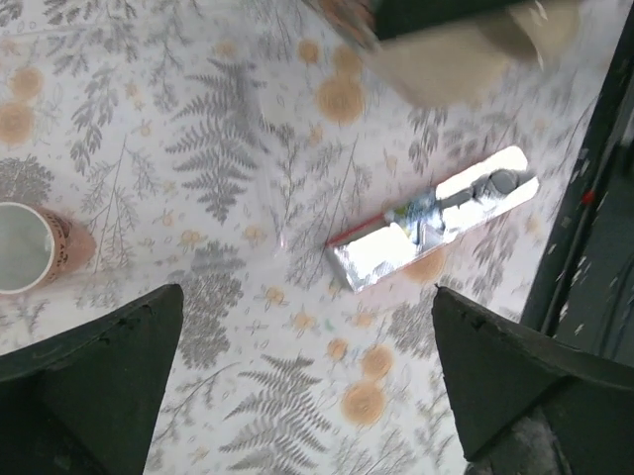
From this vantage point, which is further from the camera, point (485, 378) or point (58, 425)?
point (485, 378)

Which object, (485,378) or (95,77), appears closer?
(485,378)

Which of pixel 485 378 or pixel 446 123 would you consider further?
pixel 446 123

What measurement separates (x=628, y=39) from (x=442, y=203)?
0.267 meters

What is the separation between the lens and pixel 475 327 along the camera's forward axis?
109 mm

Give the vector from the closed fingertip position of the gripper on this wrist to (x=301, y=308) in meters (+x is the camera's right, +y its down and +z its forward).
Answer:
(-0.010, 0.047, 0.254)

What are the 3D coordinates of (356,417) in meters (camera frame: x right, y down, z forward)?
(0.037, 0.170, 0.401)

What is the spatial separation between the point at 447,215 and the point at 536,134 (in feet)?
0.460

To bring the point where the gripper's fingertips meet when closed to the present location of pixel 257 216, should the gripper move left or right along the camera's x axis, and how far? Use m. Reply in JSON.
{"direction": "left", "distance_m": 0.053}

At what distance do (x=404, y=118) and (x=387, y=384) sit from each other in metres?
0.256

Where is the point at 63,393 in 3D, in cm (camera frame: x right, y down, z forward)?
(-4.7, 2.9, 7.8)

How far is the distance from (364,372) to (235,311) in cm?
13.5

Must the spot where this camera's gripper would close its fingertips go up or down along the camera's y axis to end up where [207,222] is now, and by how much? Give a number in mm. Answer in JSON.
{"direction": "up", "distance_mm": 35}

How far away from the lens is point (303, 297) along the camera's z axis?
15.89 inches

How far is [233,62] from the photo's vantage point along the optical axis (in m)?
0.410

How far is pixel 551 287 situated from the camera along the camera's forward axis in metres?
0.412

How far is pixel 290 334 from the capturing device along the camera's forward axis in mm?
402

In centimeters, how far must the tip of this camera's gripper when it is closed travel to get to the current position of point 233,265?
26.5

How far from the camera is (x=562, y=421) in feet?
0.236

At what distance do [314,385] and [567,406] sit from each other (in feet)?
1.152

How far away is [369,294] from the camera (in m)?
0.406

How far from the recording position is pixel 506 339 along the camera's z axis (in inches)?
3.74

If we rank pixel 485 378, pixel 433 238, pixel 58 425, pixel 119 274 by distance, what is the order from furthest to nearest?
1. pixel 119 274
2. pixel 433 238
3. pixel 485 378
4. pixel 58 425

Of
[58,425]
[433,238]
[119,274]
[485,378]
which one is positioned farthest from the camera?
[119,274]

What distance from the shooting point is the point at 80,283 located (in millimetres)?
397

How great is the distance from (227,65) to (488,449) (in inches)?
15.67

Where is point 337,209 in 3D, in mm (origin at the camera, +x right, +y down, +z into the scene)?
(19, -27, 408)
